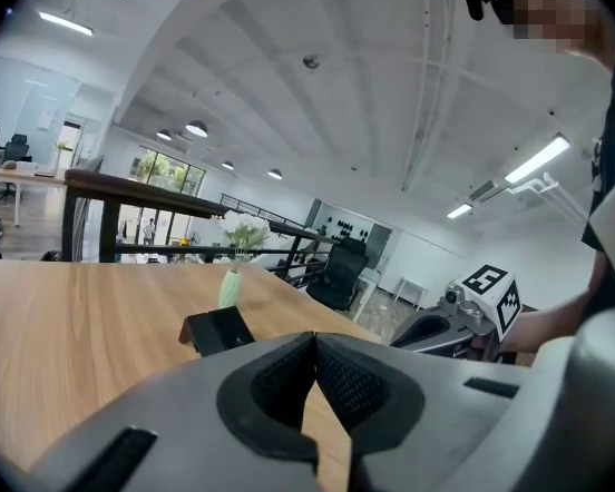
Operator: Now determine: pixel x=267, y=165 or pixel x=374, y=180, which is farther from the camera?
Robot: Pixel x=267, y=165.
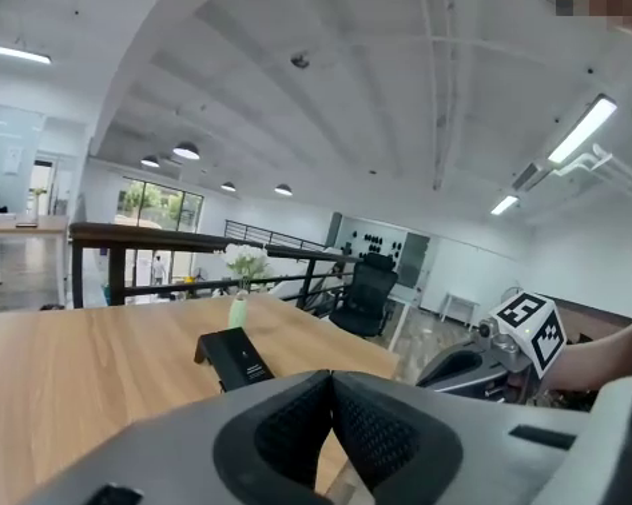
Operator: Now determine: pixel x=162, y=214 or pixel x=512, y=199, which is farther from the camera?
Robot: Pixel x=162, y=214.
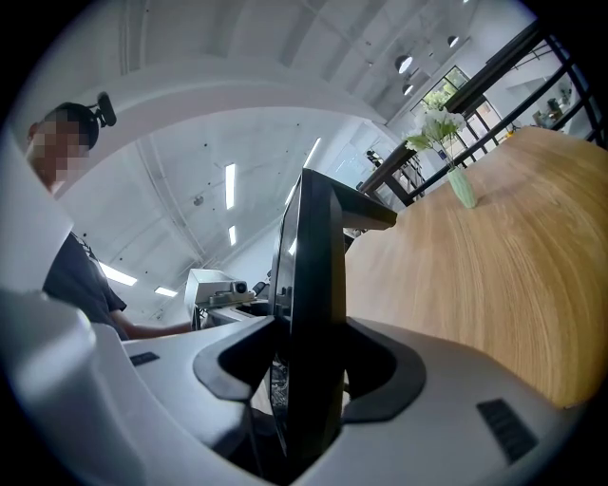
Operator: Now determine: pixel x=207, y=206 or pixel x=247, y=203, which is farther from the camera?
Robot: Pixel x=247, y=203.
